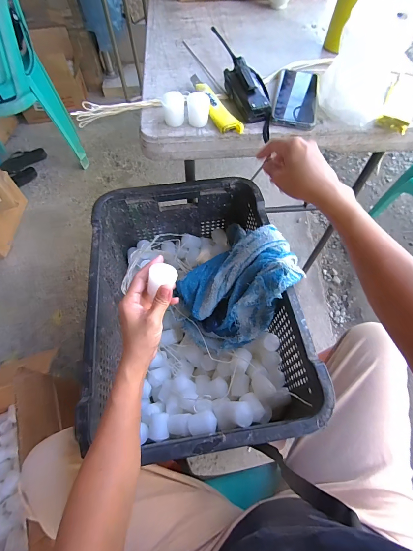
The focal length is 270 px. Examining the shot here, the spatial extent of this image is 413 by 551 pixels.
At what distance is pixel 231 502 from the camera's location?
1.562 feet

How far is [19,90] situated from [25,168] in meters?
0.454

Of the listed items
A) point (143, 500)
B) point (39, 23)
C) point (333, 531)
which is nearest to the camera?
point (333, 531)

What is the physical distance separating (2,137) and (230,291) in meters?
1.732

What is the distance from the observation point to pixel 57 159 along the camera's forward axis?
1.563 m

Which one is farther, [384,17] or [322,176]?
[384,17]

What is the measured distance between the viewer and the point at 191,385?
57.9 cm

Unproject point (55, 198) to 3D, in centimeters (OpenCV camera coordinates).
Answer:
(-76.6, -38.7, 138.0)

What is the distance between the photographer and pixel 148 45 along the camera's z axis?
2.093 feet

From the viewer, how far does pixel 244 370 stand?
54.5 cm

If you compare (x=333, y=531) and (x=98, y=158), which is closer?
(x=333, y=531)

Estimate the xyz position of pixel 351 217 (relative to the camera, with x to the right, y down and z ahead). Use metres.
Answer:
(0.171, -0.068, 0.320)

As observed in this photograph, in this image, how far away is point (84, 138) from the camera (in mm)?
1616

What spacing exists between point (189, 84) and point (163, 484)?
0.746m

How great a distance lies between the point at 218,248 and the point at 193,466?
69.9cm

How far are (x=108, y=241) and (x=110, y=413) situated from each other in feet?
1.235

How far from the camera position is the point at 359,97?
19.07 inches

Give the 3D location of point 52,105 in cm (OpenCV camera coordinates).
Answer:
(-69.7, -77.2, 123.5)

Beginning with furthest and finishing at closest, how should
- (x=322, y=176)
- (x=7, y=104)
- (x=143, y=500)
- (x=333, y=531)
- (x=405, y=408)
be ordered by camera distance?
(x=7, y=104), (x=405, y=408), (x=143, y=500), (x=322, y=176), (x=333, y=531)

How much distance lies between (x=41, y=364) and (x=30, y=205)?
937mm

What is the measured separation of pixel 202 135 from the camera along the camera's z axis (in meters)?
0.488

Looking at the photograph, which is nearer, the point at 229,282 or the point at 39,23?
the point at 229,282

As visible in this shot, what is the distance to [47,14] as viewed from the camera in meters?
1.477
